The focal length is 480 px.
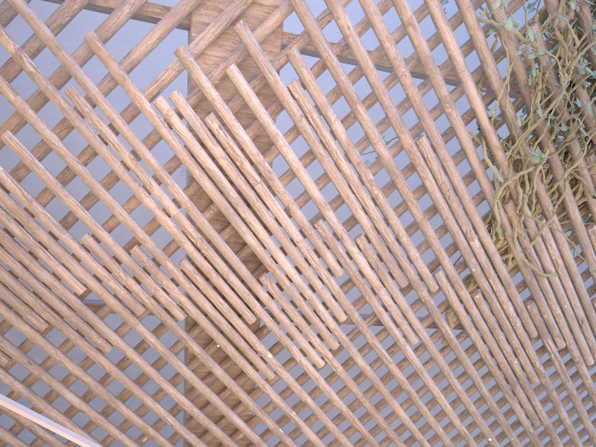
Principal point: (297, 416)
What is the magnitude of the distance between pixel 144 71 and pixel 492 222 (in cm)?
200

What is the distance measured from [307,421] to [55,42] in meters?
1.30

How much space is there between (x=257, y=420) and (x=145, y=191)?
2.72ft

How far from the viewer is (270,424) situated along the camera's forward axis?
173cm

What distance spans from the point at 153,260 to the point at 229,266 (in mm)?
230

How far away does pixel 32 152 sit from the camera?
50.1 inches

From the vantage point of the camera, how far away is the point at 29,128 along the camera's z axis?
249 cm

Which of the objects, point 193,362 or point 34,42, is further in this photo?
point 193,362

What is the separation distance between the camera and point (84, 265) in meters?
2.80

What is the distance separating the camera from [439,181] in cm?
152

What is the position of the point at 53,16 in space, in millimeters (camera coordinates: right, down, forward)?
(-596, -977, 1169)

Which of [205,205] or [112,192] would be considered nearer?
[205,205]

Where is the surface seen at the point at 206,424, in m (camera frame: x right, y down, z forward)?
(-0.32, 0.03, 1.67)

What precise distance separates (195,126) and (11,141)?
0.46m

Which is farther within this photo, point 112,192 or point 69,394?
point 112,192

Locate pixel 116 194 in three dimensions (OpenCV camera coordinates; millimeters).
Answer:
(-1016, -1236, 2675)

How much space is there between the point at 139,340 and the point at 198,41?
199 centimetres

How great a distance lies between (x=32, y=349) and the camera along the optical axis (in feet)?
9.72

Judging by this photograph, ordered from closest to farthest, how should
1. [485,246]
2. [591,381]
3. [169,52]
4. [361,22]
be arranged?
[361,22], [485,246], [591,381], [169,52]

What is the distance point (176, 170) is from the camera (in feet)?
8.76

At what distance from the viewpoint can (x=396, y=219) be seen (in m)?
1.53

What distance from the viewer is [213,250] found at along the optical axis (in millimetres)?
1438

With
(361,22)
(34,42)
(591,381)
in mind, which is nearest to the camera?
(34,42)
